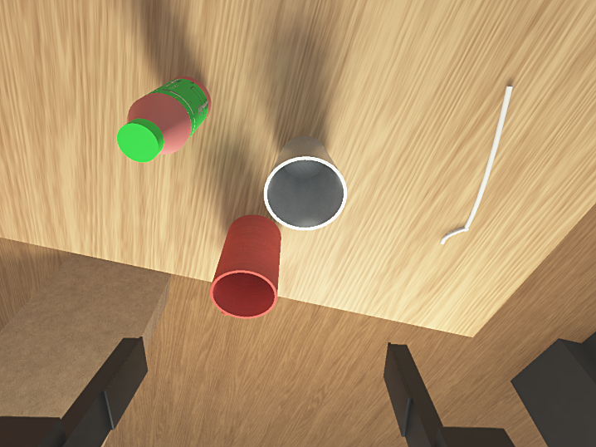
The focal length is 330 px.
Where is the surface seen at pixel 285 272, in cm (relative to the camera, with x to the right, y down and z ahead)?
(-1.8, 7.3, 49.6)

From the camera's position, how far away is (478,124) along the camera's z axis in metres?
0.375

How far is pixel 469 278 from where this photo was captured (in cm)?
50.5

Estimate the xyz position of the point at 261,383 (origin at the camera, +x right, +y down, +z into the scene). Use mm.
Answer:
(-260, 1121, 2304)

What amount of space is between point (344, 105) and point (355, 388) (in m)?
2.398

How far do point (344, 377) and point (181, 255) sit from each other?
2.117 meters

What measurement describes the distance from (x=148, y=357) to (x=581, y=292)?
8.596 ft

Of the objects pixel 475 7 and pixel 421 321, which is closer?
pixel 475 7

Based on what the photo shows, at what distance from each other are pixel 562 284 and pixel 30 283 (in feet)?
9.507

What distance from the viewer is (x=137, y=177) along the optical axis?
0.410m

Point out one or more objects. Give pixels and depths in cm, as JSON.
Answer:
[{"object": "mug", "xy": [249, 256], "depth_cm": 36.7}, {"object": "bottle", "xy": [164, 119], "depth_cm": 26.0}, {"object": "cup", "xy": [305, 186], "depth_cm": 39.4}]

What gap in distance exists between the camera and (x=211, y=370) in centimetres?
221.6

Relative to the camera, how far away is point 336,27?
0.322m

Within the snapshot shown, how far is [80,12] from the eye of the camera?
1.034 feet

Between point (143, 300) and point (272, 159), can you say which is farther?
point (143, 300)

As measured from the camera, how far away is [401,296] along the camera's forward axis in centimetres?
52.5

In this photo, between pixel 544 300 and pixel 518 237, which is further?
pixel 544 300

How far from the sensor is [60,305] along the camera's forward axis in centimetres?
141.7
